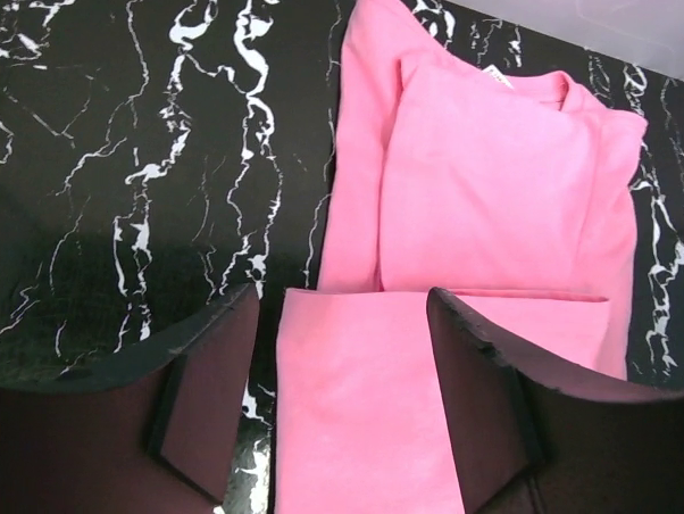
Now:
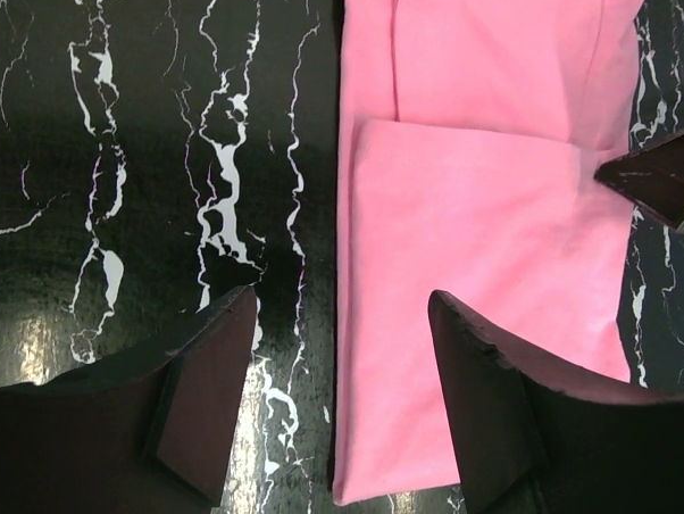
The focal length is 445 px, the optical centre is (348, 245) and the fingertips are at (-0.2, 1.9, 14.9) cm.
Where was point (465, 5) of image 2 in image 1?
[452, 168]
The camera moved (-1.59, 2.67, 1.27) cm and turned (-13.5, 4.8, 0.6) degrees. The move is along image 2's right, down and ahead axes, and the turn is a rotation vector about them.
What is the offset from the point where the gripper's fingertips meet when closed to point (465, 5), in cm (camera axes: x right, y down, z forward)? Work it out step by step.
Same point in image 1: (452, 168)
Lens distortion: small
With the camera's turn undone = (452, 168) rotated by (13.5, -4.8, -0.6) degrees = (418, 54)
Parallax in y = 54 − 5 = 49 px
Pixels from centre = 54 − 245 = -191 px
Depth = (focal length × move down − pixels from centre × move ahead) / parallax = (445 × 2.67 − (-191) × 1.27) / 49 = (1188.15 − (-242.57)) / 49 = 1430.72 / 49 = 29.2 cm
Right of the camera ≈ 7.8 cm
Down from the camera ≈ -16.0 cm
From the fingertips = (right, down, depth) − fingertips = (7.8, -16.0, 29.2) − (-0.2, 1.9, 14.9) = (8.0, -17.9, 14.3) cm
Would closing now pinch that exact spot? no
